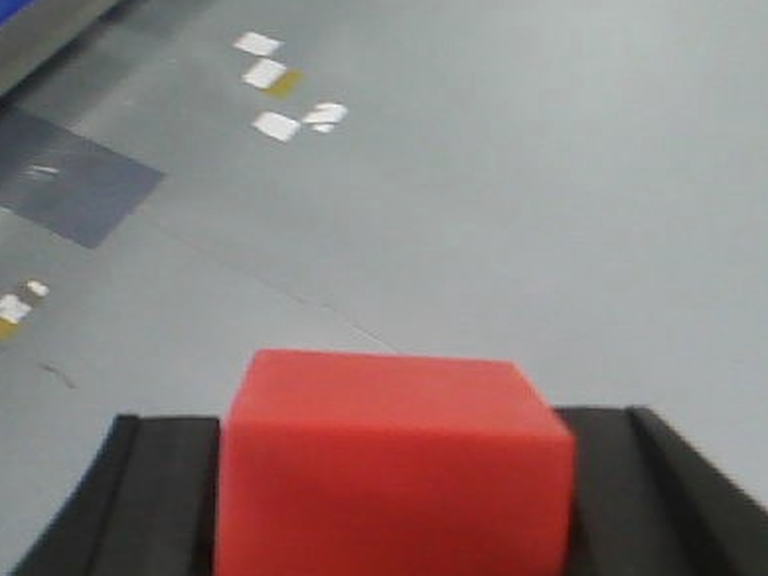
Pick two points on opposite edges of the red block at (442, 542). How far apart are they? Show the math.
Real span ≈ 3.5 cm
Opposite edges: (217, 533), (564, 548)
Span in the image = √((564 - 217)² + (548 - 533)²) = 347 px
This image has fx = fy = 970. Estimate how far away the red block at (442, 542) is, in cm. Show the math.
Depth = focal length × real span / span in the image = 970 × 3.5 / 347 = 9.8 cm
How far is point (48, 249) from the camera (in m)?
1.636
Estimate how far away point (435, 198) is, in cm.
126.9
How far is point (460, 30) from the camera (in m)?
1.631
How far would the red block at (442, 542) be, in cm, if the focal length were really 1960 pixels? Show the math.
Depth = focal length × real span / span in the image = 1960 × 3.5 / 347 = 19.8 cm
